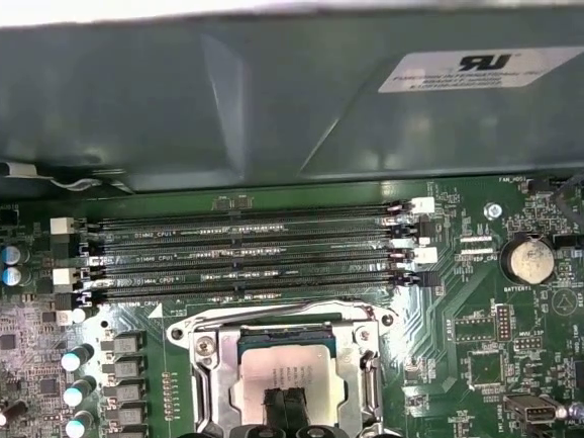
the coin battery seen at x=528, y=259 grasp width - 2.4 centimetres
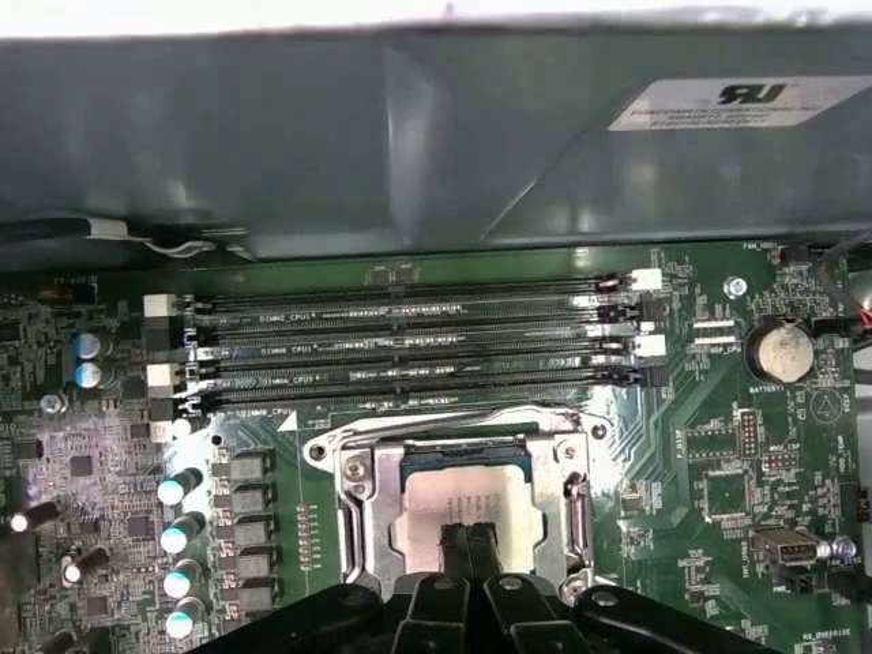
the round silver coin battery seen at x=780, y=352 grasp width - 1.9 centimetres
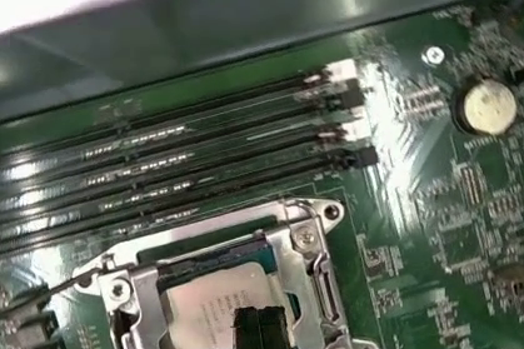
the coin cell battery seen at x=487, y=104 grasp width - 2.4 centimetres
